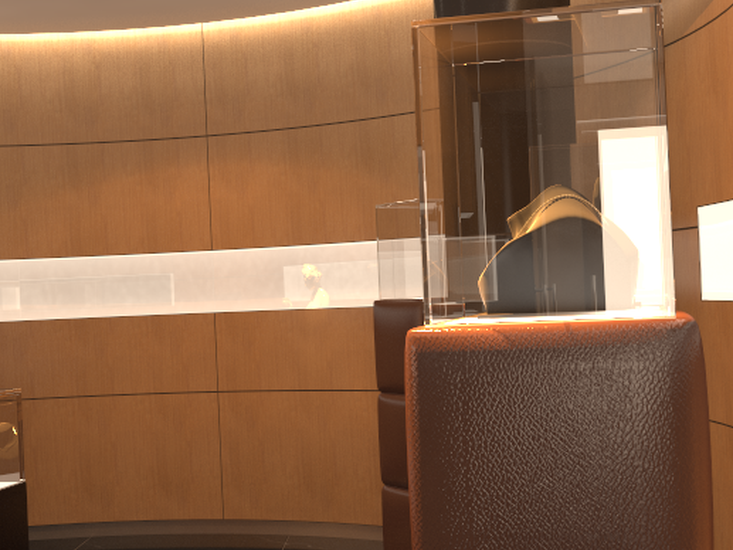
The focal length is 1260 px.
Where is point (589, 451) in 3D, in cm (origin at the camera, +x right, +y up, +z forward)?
(35, -27, 195)

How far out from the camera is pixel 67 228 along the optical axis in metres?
8.26

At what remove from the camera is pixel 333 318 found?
309 inches

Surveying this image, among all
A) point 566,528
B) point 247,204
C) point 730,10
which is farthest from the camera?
point 247,204

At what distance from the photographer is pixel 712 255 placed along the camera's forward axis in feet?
17.4

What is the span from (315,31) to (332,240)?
1.31 meters

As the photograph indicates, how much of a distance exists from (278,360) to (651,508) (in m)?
6.17

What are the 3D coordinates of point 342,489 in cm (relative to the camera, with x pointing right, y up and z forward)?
(-15, -134, 784)

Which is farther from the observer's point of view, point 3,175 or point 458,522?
point 3,175

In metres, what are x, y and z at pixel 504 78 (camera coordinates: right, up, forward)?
(0.22, 0.32, 2.03)

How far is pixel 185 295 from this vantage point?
323 inches

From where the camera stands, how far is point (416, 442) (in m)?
2.03

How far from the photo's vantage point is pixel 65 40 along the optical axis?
27.1 ft

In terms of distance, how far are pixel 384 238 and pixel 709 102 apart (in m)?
1.96

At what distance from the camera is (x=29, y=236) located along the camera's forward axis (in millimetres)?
8235

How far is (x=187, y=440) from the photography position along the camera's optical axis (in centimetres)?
820

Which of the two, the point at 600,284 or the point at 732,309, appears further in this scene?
the point at 732,309

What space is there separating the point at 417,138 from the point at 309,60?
5984mm

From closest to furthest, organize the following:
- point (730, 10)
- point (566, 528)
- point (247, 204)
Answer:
point (566, 528), point (730, 10), point (247, 204)

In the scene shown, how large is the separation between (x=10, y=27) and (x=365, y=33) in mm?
2260

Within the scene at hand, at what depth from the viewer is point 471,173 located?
2037mm

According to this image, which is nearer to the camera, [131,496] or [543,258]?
[543,258]

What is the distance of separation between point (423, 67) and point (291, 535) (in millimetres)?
6364
